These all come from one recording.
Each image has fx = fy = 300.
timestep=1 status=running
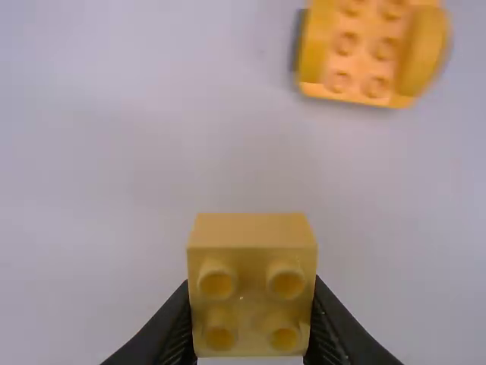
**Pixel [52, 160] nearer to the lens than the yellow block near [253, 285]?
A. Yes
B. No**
B. No

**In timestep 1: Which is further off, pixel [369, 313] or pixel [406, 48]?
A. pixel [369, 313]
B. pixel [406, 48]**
A. pixel [369, 313]

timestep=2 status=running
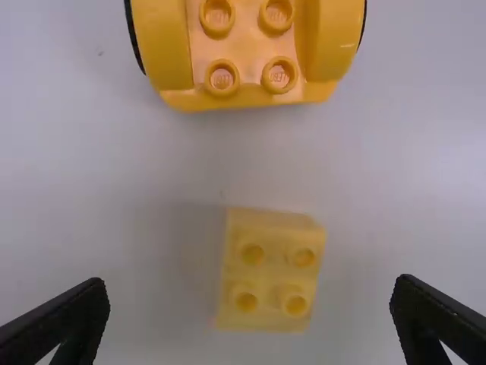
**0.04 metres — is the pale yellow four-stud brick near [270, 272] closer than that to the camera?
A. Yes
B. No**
B. No

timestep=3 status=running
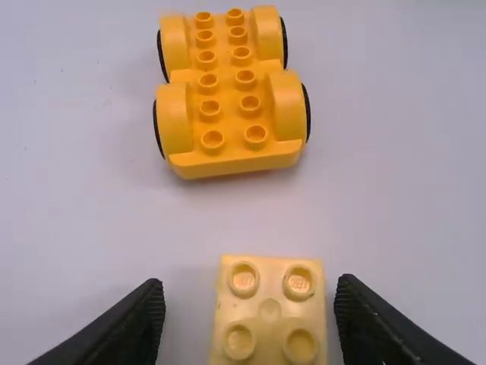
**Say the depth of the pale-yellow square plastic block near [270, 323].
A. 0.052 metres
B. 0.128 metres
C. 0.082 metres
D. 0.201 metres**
C. 0.082 metres

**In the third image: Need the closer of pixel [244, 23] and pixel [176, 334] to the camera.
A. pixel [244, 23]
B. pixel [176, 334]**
B. pixel [176, 334]

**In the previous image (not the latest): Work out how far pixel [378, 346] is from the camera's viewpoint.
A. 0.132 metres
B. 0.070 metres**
A. 0.132 metres

